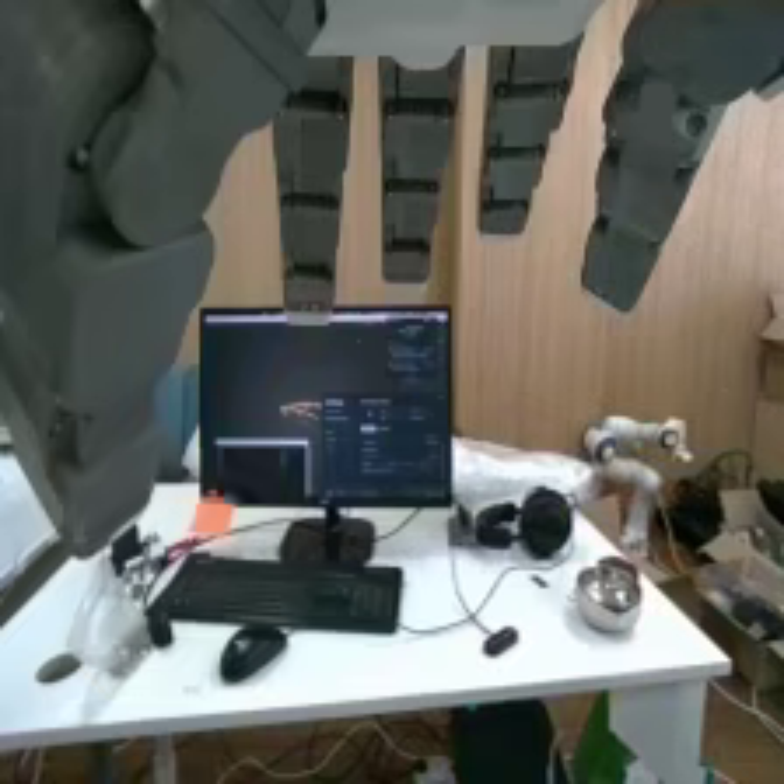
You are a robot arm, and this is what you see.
Question: If this image were split down the middle into two tiles, which tile would lack the keyboard at [208, 589], right or left?
Answer: right

Question: If someone looks at a mirrored copy of this photo, which side, right or left, should they search for the keyboard at [208, 589]?
Answer: right

